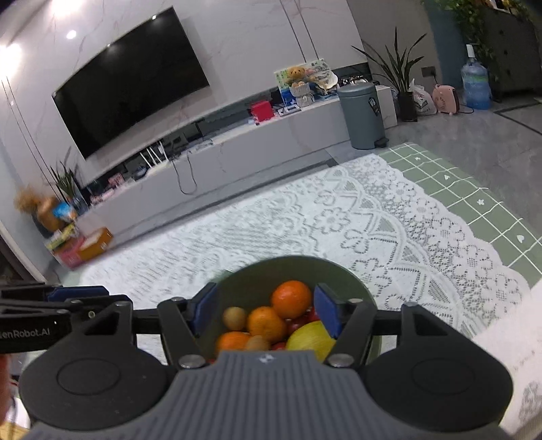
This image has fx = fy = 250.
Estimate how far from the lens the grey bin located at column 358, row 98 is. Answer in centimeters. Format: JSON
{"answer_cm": 128.5}
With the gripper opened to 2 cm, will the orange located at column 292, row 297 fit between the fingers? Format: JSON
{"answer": false}
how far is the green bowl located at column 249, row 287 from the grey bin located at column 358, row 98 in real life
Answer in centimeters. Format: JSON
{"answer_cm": 141.2}
